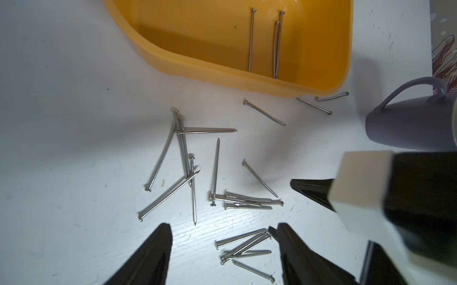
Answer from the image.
How far forward along the tool axis does the shallow yellow plastic storage box at 191,37 sit relative to the gripper's fingertips? (in millimeters) Format: JSON
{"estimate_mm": 145}
How far apart are the fingertips and the nail at 246,102? (in millimeters) Format: JSON
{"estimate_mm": 147}
find the forward offset of the purple mug at 414,124 from the fingertips along the gripper's pointing direction
(in millimeters) Format: JSON
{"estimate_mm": 157}
What's the lateral misalignment of the purple mug at 414,124 relative to the jaws? (in millimeters) Format: JSON Positive means left.
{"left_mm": -278}
From the wrist camera, does the shallow yellow plastic storage box at 191,37 show up left or right of the gripper? Format: JSON
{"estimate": "left"}
How far should the fingers shift up or down, in the wrist frame, to be in line with the purple mug at 414,124? (in millimeters) Format: JSON Use signs: + is up.
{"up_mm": 1}
